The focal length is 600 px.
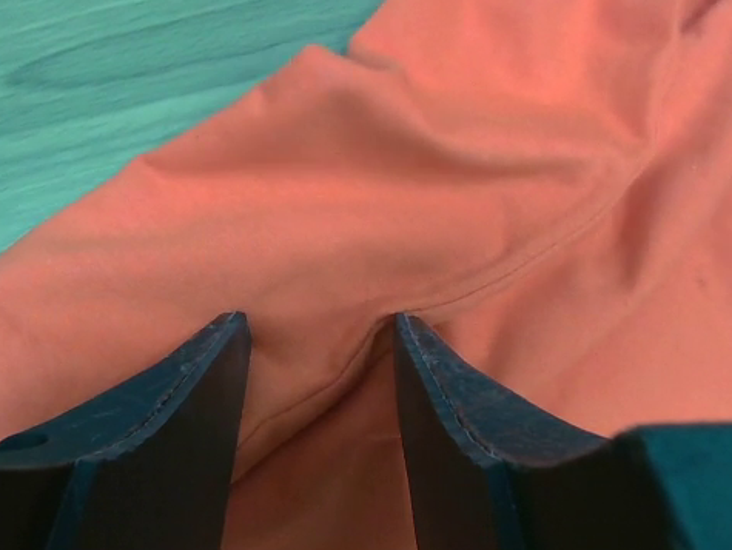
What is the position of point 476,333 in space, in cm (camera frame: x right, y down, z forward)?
(2.9, 1.5, 16.2)

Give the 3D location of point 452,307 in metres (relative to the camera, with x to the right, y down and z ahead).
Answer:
(0.022, 0.008, 0.159)

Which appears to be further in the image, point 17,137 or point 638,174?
point 638,174

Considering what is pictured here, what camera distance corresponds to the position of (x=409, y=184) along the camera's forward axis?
0.520ft

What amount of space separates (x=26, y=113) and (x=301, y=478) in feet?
0.382

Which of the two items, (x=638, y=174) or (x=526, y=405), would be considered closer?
(x=526, y=405)

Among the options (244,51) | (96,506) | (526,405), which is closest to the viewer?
(96,506)

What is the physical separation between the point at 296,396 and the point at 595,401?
81 millimetres

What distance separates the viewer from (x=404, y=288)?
0.156 metres

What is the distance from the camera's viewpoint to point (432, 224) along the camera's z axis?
0.515ft

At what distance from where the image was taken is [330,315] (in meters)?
0.153

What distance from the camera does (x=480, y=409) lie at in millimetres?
88

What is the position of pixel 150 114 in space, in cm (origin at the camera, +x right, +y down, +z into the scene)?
(-5.7, -4.2, 15.5)

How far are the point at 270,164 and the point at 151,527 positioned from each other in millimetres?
97

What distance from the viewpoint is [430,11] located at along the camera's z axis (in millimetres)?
165

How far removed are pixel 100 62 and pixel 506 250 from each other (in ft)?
0.387

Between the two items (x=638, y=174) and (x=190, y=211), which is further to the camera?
(x=638, y=174)

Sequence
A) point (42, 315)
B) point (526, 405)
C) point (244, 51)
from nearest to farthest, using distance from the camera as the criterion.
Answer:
point (526, 405) < point (42, 315) < point (244, 51)

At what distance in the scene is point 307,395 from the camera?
15.2 centimetres

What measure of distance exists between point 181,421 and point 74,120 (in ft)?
0.322

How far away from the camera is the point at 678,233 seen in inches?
6.63

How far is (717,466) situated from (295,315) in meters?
0.123

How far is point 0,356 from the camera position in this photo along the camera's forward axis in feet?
0.455
